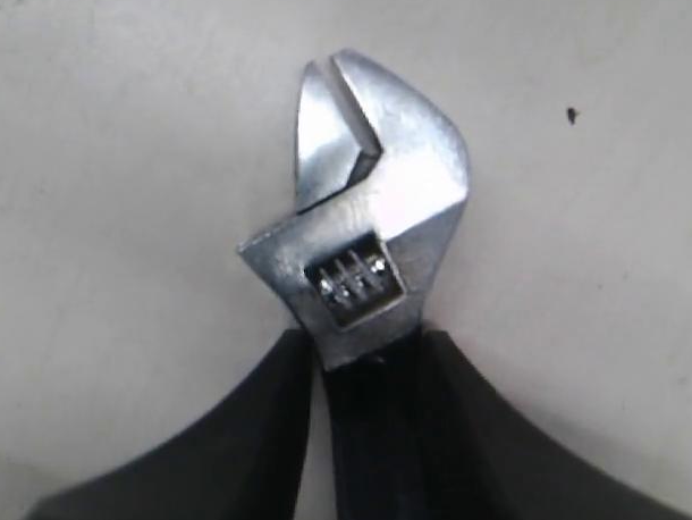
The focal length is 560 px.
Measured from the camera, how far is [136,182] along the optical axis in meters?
0.107

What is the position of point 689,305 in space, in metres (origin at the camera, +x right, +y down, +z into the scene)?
(0.077, 0.010, 0.127)

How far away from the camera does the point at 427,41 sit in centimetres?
10.8

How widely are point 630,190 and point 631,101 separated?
1.9 cm

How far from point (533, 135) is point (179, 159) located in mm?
71

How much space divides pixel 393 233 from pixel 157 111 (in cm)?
5.1

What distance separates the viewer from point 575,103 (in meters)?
0.114

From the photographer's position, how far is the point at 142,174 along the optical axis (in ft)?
0.352

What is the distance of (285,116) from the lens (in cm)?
10.8

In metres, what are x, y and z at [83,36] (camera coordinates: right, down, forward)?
(-0.048, -0.041, 0.101)

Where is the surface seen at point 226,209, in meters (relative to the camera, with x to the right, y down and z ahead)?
(-0.024, -0.010, 0.110)

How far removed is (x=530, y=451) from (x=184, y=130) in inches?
3.17

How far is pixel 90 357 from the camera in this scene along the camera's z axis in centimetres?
11.4

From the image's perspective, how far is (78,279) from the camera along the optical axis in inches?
4.34

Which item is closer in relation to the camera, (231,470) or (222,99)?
(231,470)

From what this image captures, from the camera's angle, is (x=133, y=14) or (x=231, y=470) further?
(x=133, y=14)

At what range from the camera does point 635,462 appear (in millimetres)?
135

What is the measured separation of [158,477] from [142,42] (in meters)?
0.077

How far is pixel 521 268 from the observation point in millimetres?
121

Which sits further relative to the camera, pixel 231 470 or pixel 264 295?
pixel 264 295

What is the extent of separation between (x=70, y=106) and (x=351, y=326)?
0.068 metres
